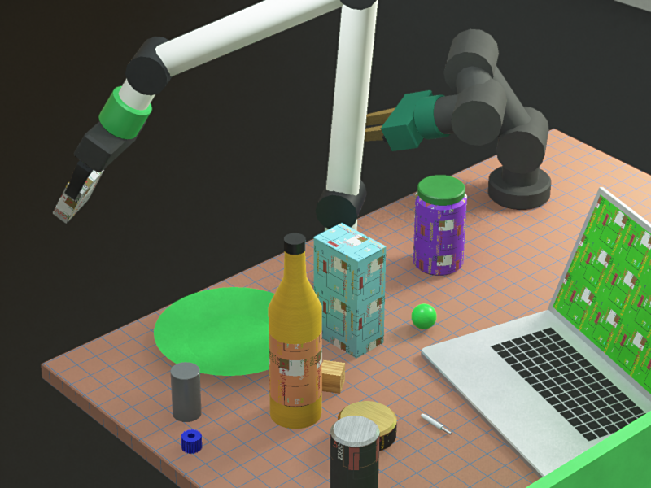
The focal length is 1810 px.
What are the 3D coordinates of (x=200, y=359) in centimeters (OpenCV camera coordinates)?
(-19.0, 17.6, 276.7)

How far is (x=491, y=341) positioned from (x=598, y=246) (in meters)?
0.219

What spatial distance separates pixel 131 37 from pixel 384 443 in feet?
10.966

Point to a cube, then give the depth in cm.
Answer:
[333, 376], 268.8 cm

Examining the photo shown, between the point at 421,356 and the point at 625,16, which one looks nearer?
the point at 421,356

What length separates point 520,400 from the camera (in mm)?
2669

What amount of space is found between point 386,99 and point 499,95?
236.4 cm

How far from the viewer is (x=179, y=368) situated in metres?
2.620

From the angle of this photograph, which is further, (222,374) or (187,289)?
(187,289)

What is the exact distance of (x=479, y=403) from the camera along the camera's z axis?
8.733 feet

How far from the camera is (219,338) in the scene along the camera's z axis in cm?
281.4

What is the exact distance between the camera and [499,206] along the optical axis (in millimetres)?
3166

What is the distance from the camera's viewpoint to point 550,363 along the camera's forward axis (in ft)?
9.013

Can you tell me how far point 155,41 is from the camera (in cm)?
281.6

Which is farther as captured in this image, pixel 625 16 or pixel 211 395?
pixel 625 16

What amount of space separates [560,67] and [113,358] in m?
3.047

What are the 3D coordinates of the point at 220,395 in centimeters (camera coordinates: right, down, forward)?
(-15.7, 22.5, 269.6)

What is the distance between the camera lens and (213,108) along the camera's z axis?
17.416ft

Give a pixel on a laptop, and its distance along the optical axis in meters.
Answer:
(566, 349), 2.778 meters
